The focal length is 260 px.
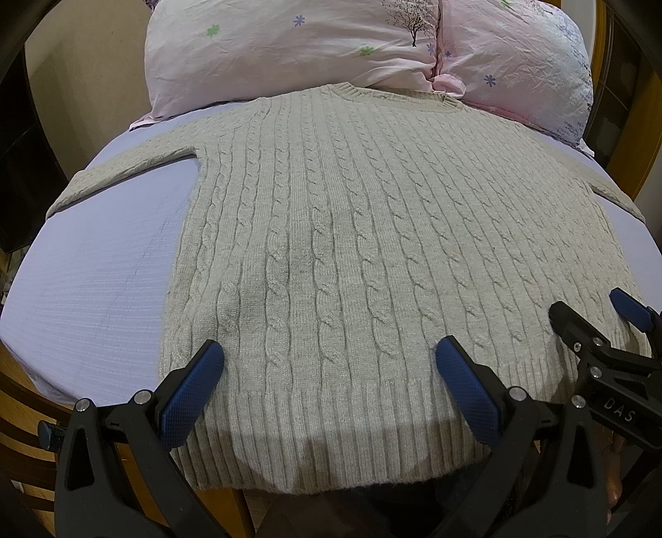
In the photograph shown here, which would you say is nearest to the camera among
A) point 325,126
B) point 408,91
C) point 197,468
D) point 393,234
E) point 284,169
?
point 197,468

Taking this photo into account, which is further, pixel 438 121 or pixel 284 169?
pixel 438 121

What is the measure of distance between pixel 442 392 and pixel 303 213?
133 millimetres

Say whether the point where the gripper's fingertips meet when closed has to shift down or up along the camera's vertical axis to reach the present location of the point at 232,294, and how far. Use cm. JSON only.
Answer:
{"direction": "up", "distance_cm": 2.4}

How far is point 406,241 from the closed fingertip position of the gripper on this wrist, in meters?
0.077

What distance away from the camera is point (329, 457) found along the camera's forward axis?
8.6 cm

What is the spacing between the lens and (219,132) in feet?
0.842

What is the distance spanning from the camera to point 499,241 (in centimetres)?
15.2

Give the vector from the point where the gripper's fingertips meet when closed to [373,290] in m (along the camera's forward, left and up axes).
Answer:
(0.002, -0.024, 0.026)

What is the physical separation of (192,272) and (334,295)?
3.38 inches

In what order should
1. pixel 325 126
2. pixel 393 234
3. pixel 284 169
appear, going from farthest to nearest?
pixel 325 126
pixel 284 169
pixel 393 234

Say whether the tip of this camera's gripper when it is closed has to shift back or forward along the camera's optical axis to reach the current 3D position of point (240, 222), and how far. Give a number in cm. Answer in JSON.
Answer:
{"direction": "forward", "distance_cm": 3.3}

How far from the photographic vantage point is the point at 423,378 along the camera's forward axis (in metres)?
0.105

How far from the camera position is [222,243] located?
152 millimetres

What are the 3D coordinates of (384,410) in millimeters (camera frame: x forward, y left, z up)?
(98, -24, -59)

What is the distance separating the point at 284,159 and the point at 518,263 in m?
0.206

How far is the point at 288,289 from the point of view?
134mm

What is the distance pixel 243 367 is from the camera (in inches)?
4.30

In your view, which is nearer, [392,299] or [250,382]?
[250,382]

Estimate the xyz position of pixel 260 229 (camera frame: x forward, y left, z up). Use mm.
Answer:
(159, 44, 28)

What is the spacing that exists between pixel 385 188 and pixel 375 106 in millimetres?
205

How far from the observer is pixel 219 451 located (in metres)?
0.085

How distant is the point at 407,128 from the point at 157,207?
277 mm

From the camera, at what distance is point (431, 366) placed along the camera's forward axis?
0.355 ft

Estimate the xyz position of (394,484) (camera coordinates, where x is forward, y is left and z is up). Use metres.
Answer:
(0.078, -0.028, -0.089)

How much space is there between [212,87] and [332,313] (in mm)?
414

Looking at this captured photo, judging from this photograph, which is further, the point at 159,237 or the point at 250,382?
the point at 159,237
